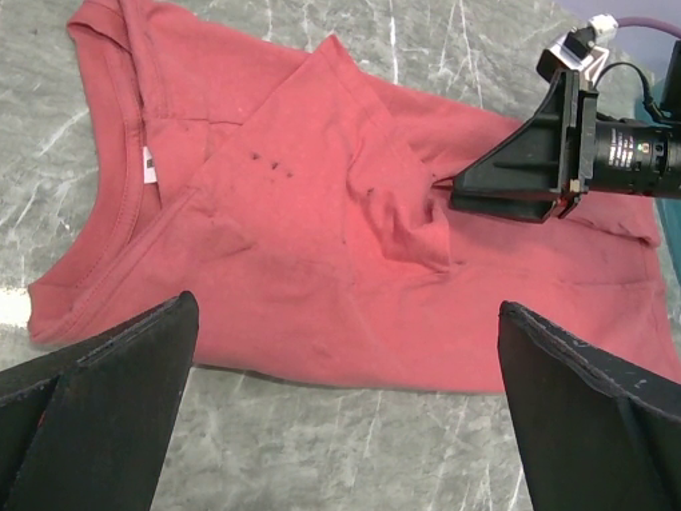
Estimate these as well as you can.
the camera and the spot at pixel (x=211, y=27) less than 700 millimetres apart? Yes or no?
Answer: yes
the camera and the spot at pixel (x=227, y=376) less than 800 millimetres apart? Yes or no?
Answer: yes
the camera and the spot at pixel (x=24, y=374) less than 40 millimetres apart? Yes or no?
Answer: no
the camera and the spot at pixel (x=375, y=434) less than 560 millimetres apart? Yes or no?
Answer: yes
